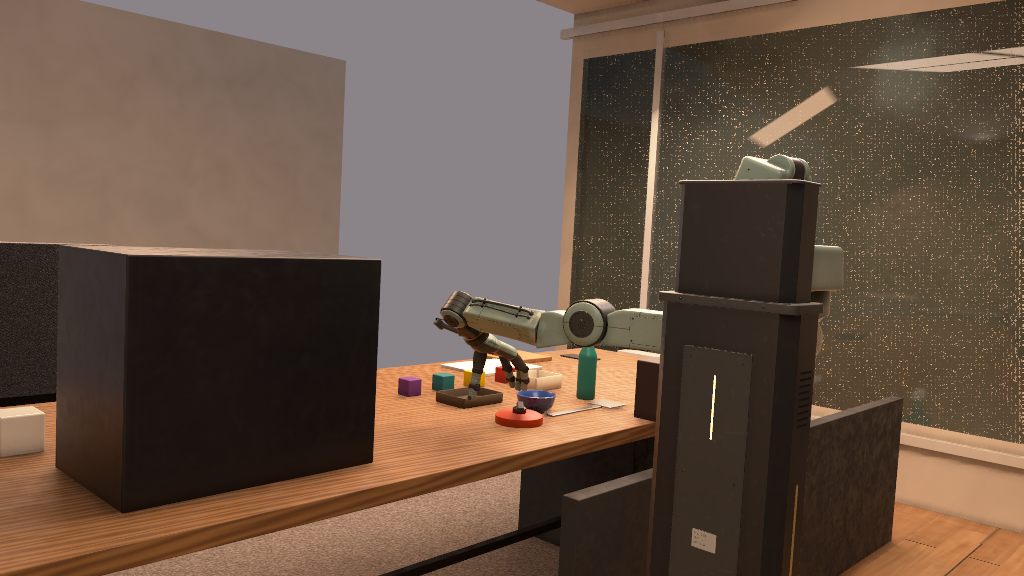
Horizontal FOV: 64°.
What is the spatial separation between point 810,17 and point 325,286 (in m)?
3.665

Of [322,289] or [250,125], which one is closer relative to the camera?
[322,289]

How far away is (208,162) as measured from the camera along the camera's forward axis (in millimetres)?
6516

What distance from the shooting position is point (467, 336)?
1.952 m

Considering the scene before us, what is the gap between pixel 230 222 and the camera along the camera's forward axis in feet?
21.956

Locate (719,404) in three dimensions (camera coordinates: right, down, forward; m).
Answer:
(0.349, 0.196, 1.374)

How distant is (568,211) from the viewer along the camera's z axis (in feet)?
17.993

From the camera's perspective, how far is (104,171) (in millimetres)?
5957

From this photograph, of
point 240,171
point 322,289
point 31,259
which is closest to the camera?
point 322,289

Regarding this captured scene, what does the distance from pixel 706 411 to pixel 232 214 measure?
5.976 meters

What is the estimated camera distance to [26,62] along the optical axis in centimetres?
553.8

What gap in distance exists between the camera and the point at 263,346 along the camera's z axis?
147.5cm

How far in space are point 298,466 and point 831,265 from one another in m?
1.046

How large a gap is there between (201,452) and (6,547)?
1.038ft

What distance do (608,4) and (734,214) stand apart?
13.604 feet

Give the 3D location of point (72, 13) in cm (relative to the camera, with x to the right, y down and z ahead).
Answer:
(-307.4, -192.0, 571.7)

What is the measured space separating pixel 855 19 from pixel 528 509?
2.946 metres

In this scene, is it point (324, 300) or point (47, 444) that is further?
point (47, 444)

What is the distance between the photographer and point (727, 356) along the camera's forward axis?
4.471 ft

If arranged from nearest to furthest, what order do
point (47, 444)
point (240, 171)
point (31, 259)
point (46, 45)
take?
point (47, 444) → point (31, 259) → point (46, 45) → point (240, 171)

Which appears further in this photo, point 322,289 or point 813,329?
point 322,289

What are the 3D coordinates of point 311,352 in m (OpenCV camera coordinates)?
(-0.380, 0.122, 1.549)

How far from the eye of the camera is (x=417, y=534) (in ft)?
10.693
